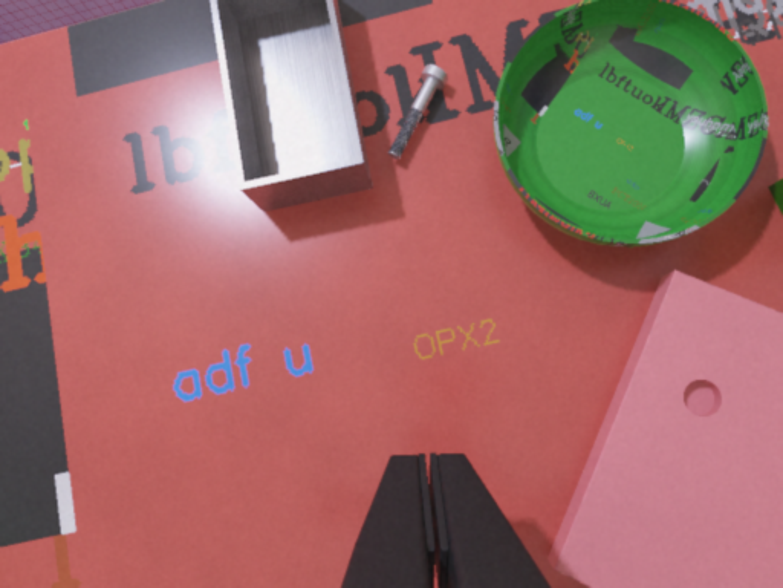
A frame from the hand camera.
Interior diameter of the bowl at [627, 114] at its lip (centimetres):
8.0
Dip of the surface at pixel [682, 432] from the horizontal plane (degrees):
0
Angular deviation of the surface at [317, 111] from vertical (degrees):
90
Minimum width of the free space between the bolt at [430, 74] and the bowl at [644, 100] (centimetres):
2.3
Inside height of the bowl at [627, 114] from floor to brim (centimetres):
2.0
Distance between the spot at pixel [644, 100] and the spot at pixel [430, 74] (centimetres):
7.5
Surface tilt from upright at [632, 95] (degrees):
90
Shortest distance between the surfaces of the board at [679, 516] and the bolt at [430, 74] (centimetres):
9.8
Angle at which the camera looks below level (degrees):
80
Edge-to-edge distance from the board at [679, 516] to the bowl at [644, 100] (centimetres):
1.0
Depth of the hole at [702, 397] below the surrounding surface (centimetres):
0.5
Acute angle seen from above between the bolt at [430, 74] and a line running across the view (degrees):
63
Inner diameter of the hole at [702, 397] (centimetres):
1.1
